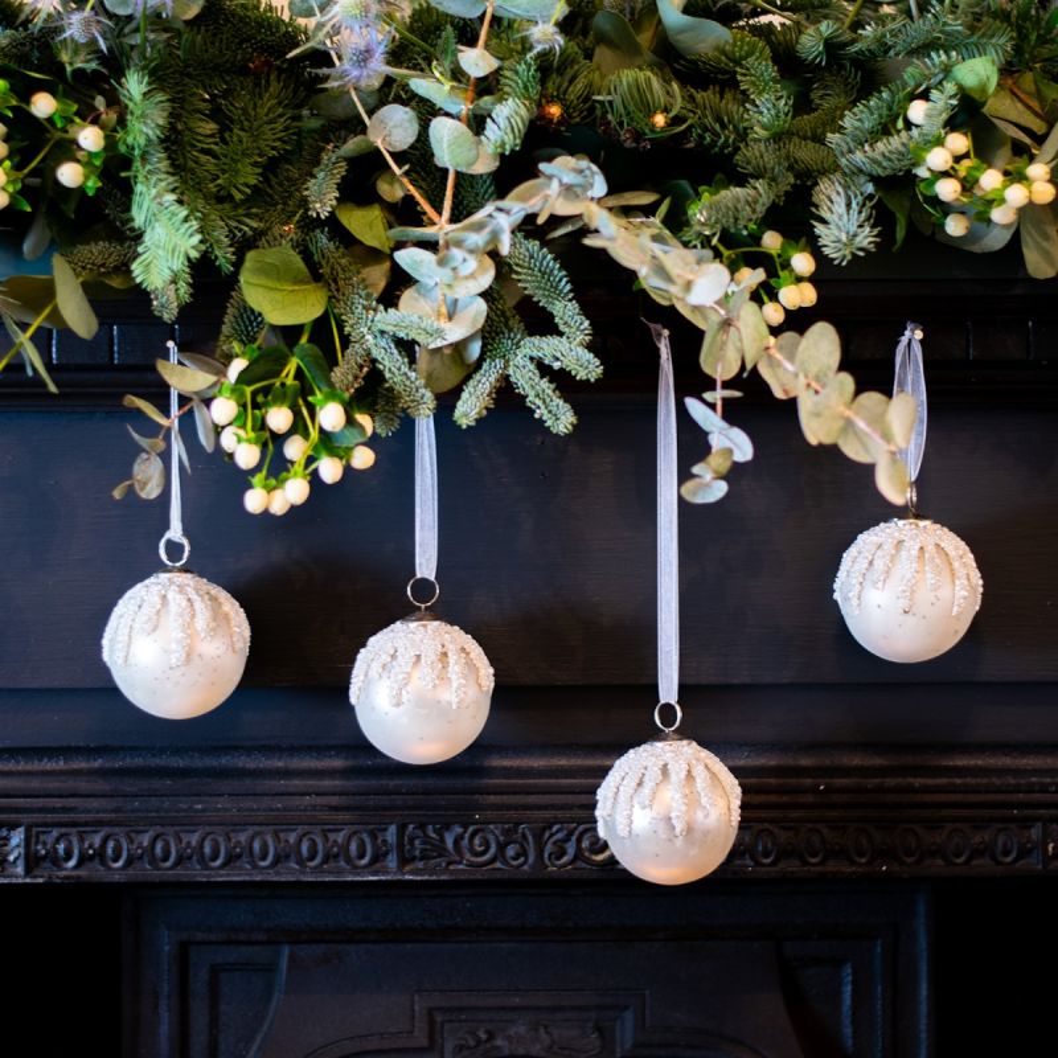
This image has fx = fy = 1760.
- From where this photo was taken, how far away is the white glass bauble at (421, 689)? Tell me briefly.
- Close to 944 mm.
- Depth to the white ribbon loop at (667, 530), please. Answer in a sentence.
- The depth is 999 mm.
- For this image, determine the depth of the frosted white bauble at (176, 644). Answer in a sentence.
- The camera is 944 mm from the frosted white bauble at (176, 644).
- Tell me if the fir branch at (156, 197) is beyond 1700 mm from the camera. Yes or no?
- No
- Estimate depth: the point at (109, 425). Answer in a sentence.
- The point at (109, 425) sits about 1025 mm away.
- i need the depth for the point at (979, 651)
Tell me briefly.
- Somewhere near 1033 mm.
